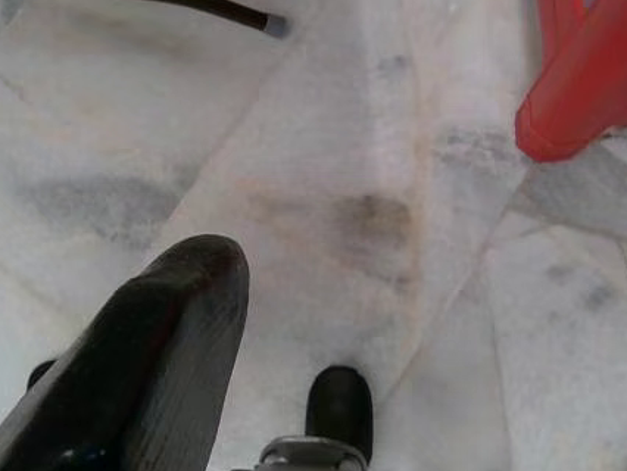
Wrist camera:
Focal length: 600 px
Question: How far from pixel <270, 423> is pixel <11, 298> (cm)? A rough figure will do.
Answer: ~33 cm

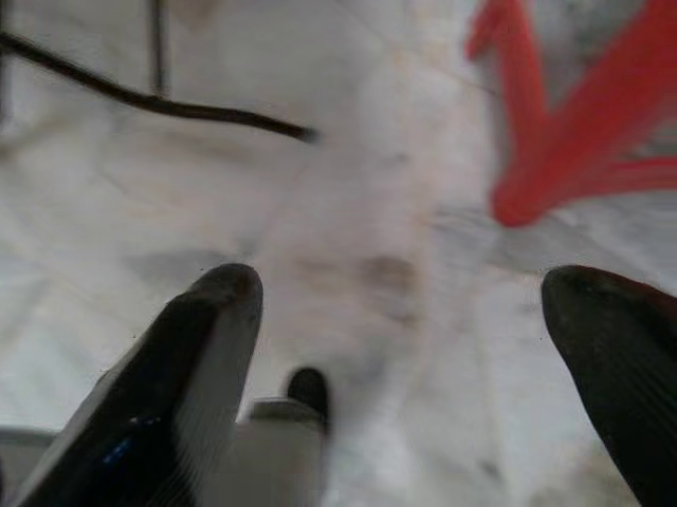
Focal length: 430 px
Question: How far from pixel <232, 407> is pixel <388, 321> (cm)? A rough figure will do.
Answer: ~58 cm

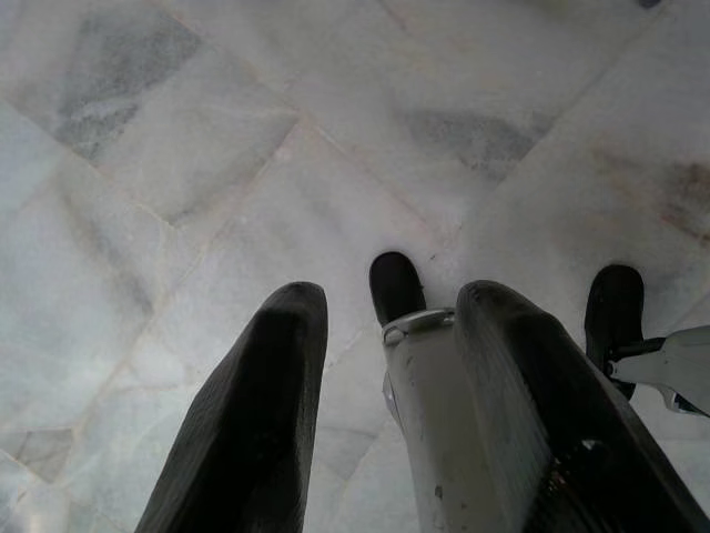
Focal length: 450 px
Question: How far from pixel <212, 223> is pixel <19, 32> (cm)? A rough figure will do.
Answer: ~41 cm

